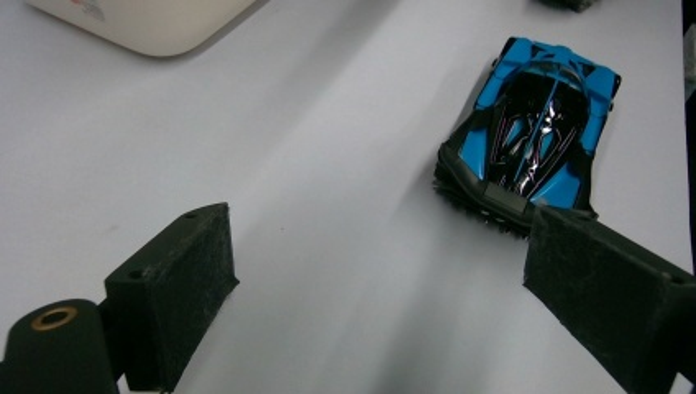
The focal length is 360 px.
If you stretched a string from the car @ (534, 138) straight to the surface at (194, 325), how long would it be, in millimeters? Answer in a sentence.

Measured point to point, the car @ (534, 138) and the surface at (194, 325) are 158 mm apart.

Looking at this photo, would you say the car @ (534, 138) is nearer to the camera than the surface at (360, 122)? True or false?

true

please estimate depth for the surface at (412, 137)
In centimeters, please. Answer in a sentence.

From the viewpoint of this photo, the surface at (412, 137) is 20 cm away.

